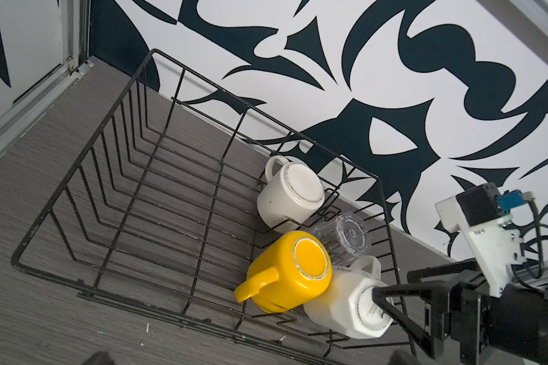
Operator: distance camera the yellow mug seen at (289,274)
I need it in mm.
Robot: I'd say 320 mm.
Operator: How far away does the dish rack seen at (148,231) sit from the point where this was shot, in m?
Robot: Around 0.391 m.
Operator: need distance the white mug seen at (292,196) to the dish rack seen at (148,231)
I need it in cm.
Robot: 21.0 cm or so.
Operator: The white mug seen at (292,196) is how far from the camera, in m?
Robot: Somewhere near 0.416 m.
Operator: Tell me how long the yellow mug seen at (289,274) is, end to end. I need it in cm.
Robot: 11.3 cm or so.
